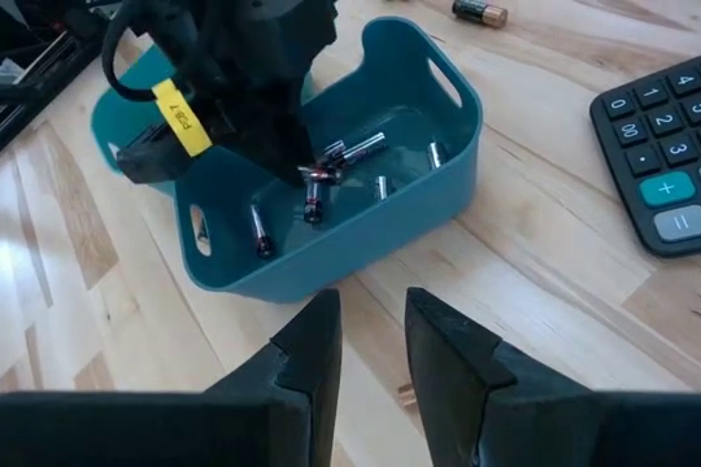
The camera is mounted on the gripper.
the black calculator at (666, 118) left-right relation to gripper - right
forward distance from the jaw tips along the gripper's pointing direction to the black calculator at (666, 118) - 15.6 centimeters
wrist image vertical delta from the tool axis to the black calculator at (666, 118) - up by 3.6 centimeters
